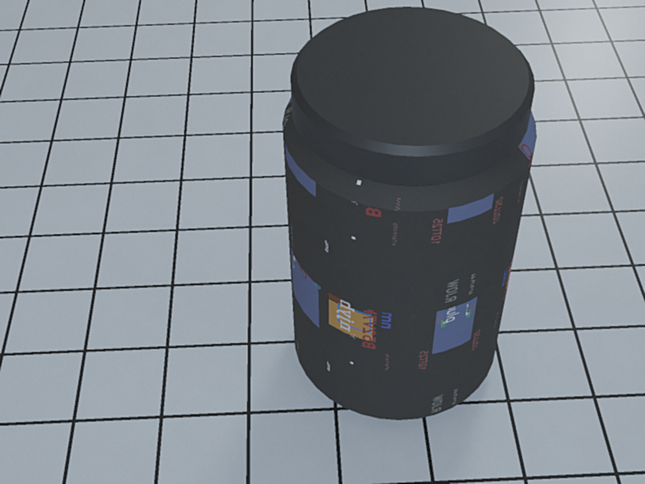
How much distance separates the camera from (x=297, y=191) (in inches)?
11.58

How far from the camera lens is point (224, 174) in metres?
0.45

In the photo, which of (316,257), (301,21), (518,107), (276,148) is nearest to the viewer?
(518,107)

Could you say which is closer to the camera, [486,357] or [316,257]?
[316,257]

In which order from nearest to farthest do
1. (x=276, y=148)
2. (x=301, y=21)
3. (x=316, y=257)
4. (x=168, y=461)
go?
(x=316, y=257)
(x=168, y=461)
(x=276, y=148)
(x=301, y=21)

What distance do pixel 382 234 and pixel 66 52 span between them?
306 millimetres

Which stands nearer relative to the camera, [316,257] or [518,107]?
[518,107]

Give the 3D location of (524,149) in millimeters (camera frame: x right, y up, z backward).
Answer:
(61, 28, -285)

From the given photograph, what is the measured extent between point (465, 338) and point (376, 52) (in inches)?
4.00

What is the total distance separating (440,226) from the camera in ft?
0.91

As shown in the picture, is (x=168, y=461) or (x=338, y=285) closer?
(x=338, y=285)

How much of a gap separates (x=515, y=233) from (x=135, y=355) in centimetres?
16.1

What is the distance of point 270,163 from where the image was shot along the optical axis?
456 mm

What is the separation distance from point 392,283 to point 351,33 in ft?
0.26

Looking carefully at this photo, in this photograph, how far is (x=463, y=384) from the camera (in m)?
0.34

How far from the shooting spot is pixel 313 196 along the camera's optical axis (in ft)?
0.94

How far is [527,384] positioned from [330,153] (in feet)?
0.48

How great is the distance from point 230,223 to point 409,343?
139 mm

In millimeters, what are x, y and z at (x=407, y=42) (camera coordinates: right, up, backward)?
(26, 62, -294)

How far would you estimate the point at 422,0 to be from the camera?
55.2cm

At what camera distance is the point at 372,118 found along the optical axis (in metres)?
0.27

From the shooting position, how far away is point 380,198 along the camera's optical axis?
0.892ft

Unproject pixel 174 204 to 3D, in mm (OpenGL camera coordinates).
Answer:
(-68, 17, -437)
